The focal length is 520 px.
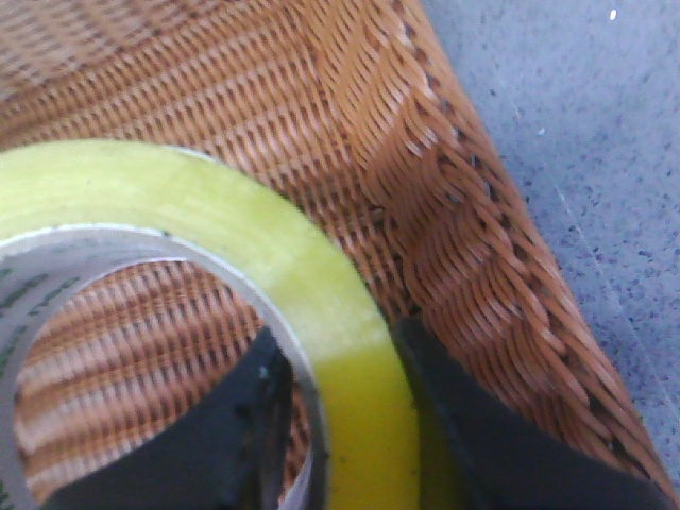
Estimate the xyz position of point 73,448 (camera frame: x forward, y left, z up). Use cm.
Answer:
(21.6, 10.9, -8.8)

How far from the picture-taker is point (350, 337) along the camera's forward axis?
91 millimetres

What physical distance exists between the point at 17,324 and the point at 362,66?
15.5 cm

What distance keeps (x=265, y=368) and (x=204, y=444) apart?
0.077 ft

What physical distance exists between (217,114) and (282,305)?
18.2 cm

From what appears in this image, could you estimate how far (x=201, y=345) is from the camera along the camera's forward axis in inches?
8.67

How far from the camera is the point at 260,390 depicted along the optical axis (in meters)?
0.078

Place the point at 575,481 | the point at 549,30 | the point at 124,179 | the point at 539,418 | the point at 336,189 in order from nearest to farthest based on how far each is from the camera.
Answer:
the point at 575,481 < the point at 124,179 < the point at 539,418 < the point at 336,189 < the point at 549,30

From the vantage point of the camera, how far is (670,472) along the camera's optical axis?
0.192m

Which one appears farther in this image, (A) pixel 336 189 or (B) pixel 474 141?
(A) pixel 336 189

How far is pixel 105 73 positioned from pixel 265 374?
0.783 feet

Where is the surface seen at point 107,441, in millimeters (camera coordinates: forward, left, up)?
(215, 95, -84)

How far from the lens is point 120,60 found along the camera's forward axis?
0.270 m

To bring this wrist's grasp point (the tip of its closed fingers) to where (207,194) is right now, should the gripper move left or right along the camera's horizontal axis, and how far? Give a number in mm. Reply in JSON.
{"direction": "left", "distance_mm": 23}

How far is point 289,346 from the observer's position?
0.090 metres

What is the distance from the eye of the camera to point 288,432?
0.341ft

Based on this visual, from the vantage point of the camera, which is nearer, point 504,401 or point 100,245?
point 100,245

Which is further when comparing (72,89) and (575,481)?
(72,89)

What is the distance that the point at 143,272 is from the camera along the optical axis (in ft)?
0.767

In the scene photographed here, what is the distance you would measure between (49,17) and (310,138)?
0.141 m

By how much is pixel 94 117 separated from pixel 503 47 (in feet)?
0.663

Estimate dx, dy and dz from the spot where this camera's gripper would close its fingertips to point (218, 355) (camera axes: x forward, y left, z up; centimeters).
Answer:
(10.1, 5.0, -1.7)

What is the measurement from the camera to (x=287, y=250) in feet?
0.300

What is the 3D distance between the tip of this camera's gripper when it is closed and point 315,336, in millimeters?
31

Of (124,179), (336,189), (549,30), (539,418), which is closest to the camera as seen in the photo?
(124,179)

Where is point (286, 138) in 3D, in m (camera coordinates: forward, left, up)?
(0.241, 0.025, 0.044)

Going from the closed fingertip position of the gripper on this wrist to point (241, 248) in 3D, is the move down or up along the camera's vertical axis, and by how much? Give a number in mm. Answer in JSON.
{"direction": "up", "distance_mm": 31}
